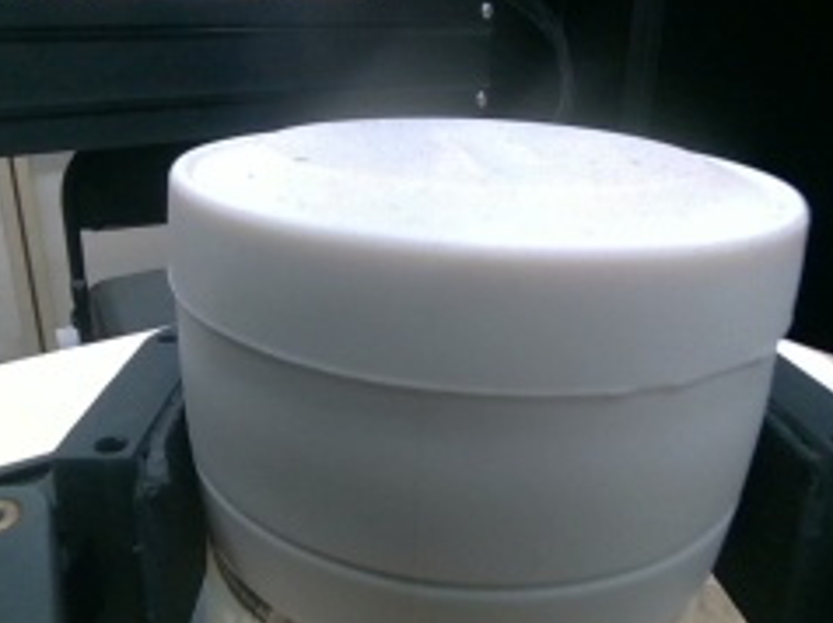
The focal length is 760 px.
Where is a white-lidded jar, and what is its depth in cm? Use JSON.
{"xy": [488, 292], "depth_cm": 5.4}
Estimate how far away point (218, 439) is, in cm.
7.0
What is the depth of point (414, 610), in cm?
6.5
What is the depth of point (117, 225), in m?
1.022
